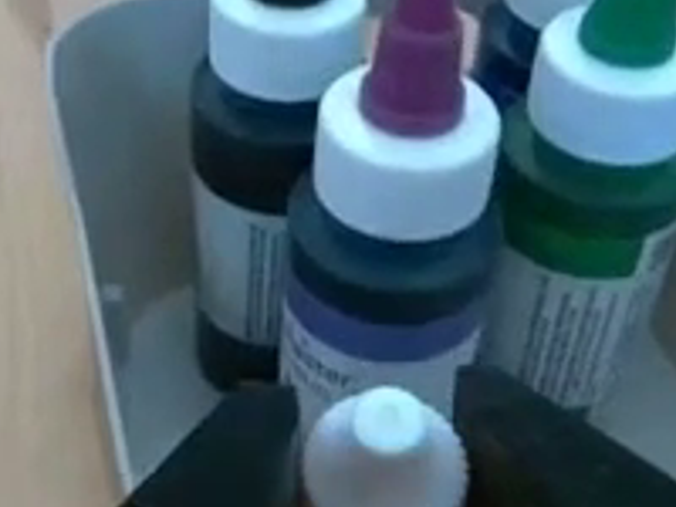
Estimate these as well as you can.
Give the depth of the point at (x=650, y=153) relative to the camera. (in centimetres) 17.9 cm
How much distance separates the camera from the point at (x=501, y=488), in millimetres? 88 mm
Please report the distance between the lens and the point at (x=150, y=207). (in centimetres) 24.2 cm
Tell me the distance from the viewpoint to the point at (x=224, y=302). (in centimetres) 22.3 cm
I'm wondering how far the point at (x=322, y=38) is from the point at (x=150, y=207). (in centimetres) 7.5 cm
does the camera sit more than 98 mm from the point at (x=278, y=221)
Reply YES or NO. YES
